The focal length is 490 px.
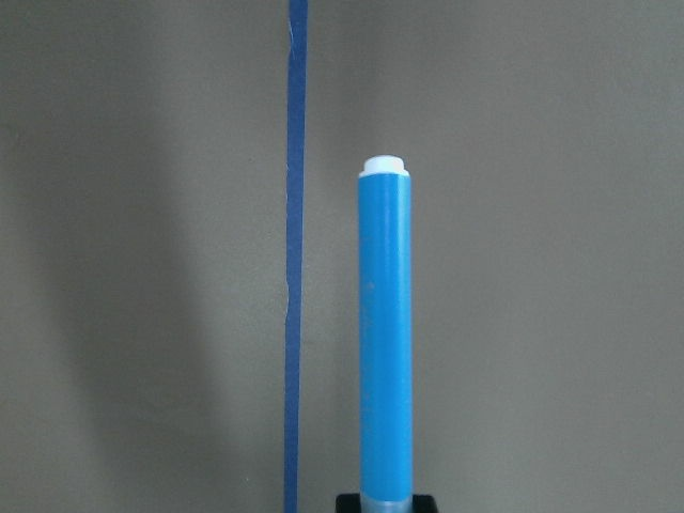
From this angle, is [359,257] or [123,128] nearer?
[359,257]

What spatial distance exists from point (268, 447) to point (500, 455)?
175 millimetres

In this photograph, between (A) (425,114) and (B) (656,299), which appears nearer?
(A) (425,114)

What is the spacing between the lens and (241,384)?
0.336 meters

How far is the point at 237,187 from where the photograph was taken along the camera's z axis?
292 mm

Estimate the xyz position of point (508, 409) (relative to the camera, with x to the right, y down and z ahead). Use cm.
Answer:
(12.1, 11.4, 36.1)

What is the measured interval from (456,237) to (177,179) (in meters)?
0.174

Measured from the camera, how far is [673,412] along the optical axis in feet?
1.229

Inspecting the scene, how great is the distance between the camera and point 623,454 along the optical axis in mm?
384

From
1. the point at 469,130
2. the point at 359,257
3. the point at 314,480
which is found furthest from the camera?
the point at 314,480

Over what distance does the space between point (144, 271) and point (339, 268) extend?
0.120 m

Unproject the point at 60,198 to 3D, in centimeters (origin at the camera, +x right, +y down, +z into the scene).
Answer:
(-16.3, -3.3, 28.5)

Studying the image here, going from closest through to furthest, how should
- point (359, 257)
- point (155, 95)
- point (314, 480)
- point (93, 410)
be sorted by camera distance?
point (359, 257), point (155, 95), point (93, 410), point (314, 480)

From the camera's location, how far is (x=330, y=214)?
30.2 centimetres

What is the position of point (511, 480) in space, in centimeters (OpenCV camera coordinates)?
(13.1, 17.5, 38.3)

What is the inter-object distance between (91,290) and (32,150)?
88 mm

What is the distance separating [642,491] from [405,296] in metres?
0.393

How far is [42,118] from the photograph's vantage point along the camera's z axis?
270mm

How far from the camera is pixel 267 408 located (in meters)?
0.344

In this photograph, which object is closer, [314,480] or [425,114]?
[425,114]

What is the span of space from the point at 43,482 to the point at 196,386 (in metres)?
0.136

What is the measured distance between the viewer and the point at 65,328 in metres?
0.312

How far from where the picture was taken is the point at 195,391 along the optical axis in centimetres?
33.4
